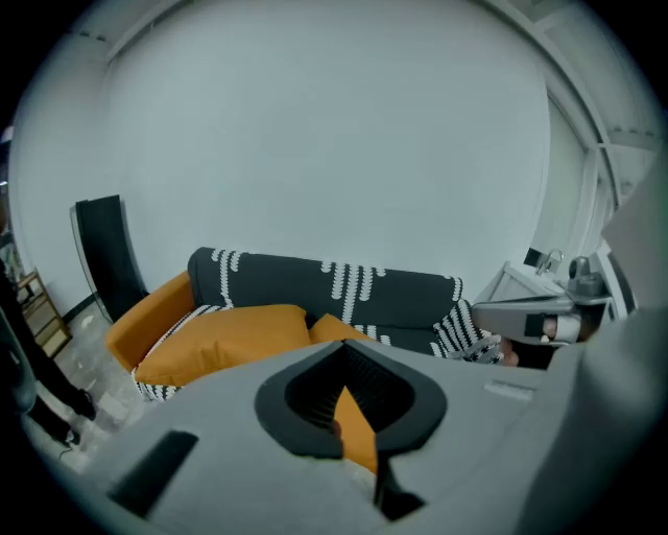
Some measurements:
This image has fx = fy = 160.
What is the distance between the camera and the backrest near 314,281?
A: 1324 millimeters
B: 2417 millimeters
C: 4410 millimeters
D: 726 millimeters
D: 726 millimeters
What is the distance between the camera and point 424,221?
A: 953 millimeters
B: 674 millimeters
B: 674 millimeters
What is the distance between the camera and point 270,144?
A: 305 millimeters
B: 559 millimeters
B: 559 millimeters
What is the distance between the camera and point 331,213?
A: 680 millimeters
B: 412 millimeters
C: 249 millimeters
A: 680 millimeters
